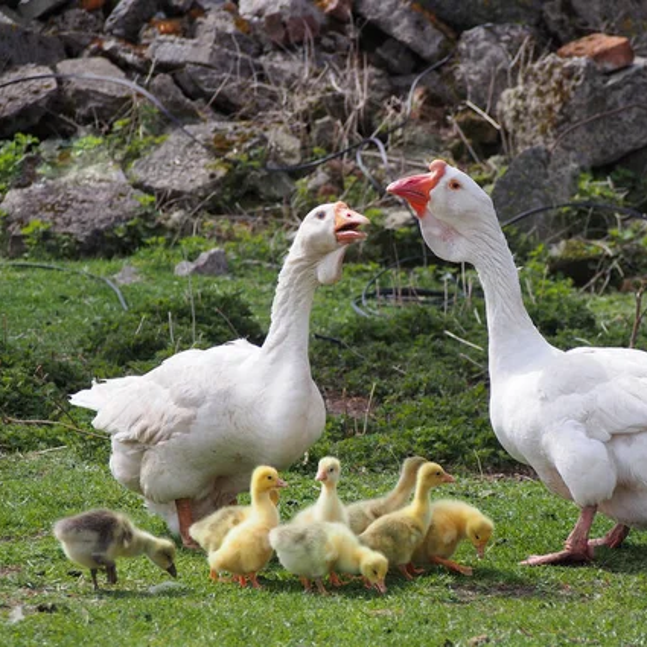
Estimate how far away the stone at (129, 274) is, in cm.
1528.5
